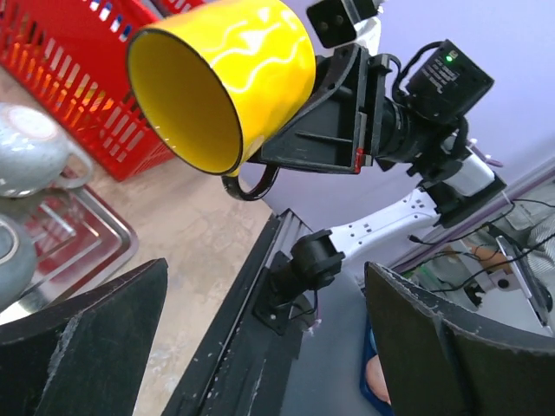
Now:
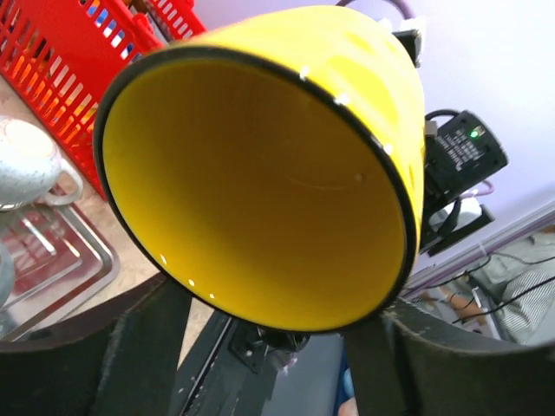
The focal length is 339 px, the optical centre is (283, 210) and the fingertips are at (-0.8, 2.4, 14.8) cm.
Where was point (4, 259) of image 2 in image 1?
[23, 241]
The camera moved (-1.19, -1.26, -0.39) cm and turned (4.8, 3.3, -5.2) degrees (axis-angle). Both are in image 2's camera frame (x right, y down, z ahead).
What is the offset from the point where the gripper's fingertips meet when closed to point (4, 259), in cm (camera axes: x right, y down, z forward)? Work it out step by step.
Same point in image 1: (23, 241)
Lens distortion: small
With the camera's turn undone = (23, 241) rotated by (-4.8, -3.3, 5.2) degrees = (-15, 246)
Shift in x = -15 - 4 = -19 px
Pixels from centre = -15 - 283 = -298 px
Depth = (focal length · move right - pixels from centre · move ahead) / shift = (339 · (-1.19) - (-298) · (-0.39)) / (-19) = (-403.41 - 116.22) / (-19) = -519.63 / (-19) = 27.3 cm
Right of the camera ≈ -22.7 cm
Down from the camera ≈ 4.0 cm
From the fingertips = (right, down, depth) - fingertips = (-22.7, 4.0, 27.3) - (-0.8, 2.4, 14.8) = (-21.9, 1.6, 12.5) cm
Between the fingers? no
